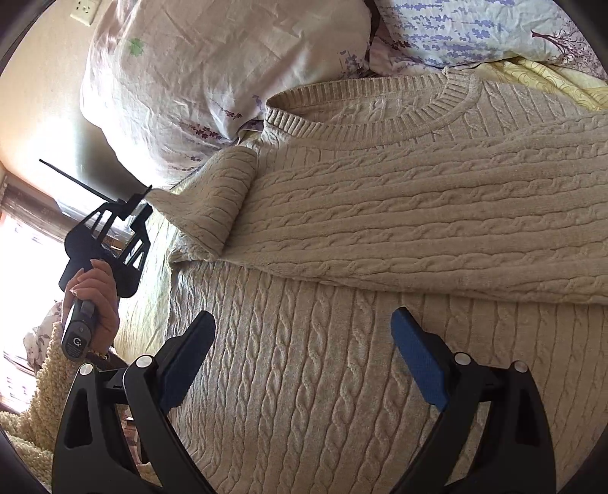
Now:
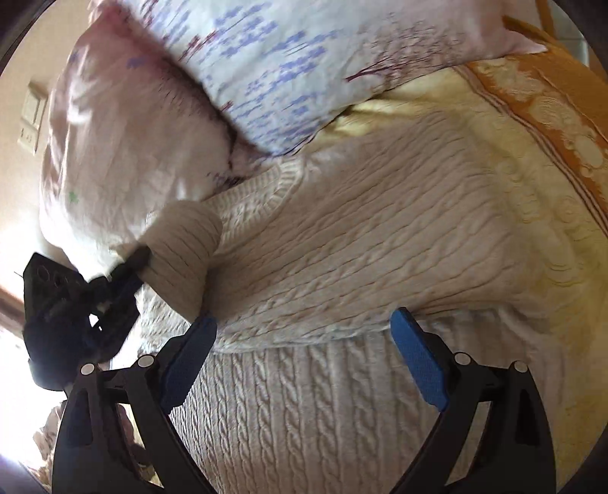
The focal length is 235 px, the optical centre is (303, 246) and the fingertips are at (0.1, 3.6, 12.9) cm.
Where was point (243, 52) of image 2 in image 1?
out of view
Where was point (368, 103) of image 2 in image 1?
[538, 65]
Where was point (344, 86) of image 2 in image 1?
[529, 37]
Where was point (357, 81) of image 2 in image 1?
[540, 40]
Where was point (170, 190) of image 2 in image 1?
[286, 55]
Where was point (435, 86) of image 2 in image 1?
out of view
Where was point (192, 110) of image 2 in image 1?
out of view
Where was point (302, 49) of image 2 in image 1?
out of view
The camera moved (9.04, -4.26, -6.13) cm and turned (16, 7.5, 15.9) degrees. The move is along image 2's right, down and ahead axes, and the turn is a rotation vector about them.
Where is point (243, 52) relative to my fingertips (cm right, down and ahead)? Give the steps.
Match in image 1: out of view, so can't triangulate
Estimated depth ≈ 16.0 cm
Right of the camera ≈ -5.7 cm
Down from the camera ≈ -18.4 cm
Offset = (right, down, depth) - fingertips = (-5.7, -18.4, 16.0) - (0.1, 3.6, 12.9) = (-5.8, -22.0, 3.1) cm
Between the fingers? no
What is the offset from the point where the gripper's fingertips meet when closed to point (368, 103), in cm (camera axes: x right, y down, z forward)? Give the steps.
Match in image 1: (538, 65)
Lens distortion: too large to triangulate
Estimated depth ≈ 21.8 cm
Right of the camera ≈ 7.2 cm
Down from the camera ≈ -15.9 cm
Offset = (right, down, depth) - fingertips = (7.2, -15.9, 21.8) - (0.1, 3.6, 12.9) = (7.1, -19.5, 8.9) cm
Between the fingers? no
